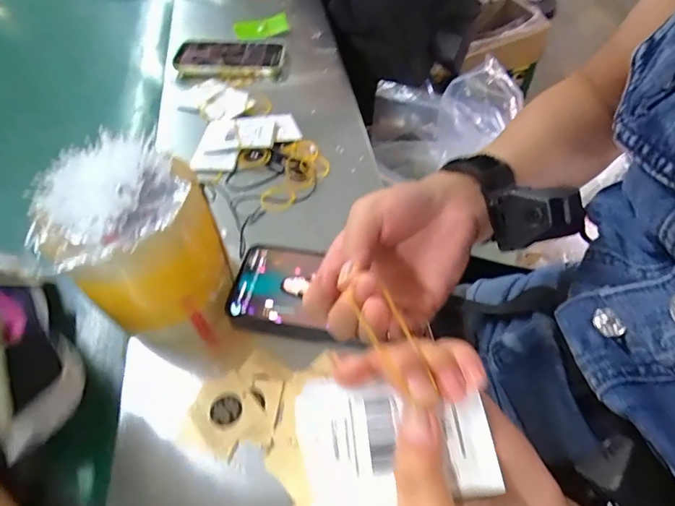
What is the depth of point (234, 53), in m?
0.597
